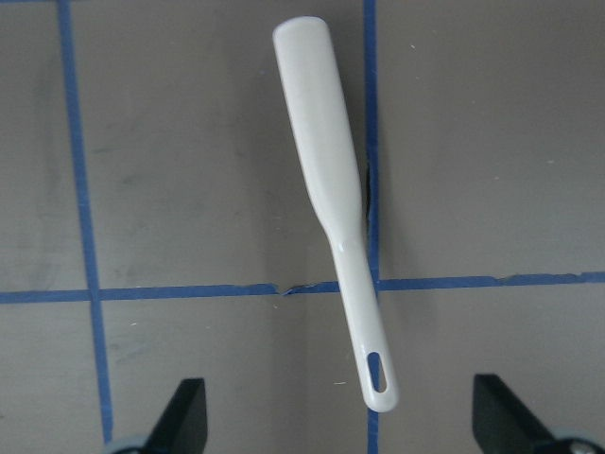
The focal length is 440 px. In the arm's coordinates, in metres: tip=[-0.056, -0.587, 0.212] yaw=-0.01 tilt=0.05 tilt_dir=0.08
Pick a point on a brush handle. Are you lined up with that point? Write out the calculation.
Brush handle: pixel (301, 40)
Spot straight below the gripper: (308, 272)
Error right in the image ≈ -0.006 m
Error up in the image ≈ 0.172 m
Image right, in the arm's axes = (cos(yaw), sin(yaw)) = (cos(-0.01), sin(-0.01)) = (1.000, -0.010)
Image up, in the arm's axes = (-sin(yaw), cos(yaw)) = (0.010, 1.000)
Move = error right × image right + error up × image up = -0.006 × (1.000, -0.010) + 0.172 × (0.010, 1.000) = (-0.004, 0.172) m
New position = tip + move = (-0.056, -0.587) + (-0.004, 0.172) = (-0.060, -0.415) m
Length of the move = √((-0.004)² + 0.172²) = 0.172 m
Lined up (within 0.02 m)? 0.172 ≥ 0.02, so no
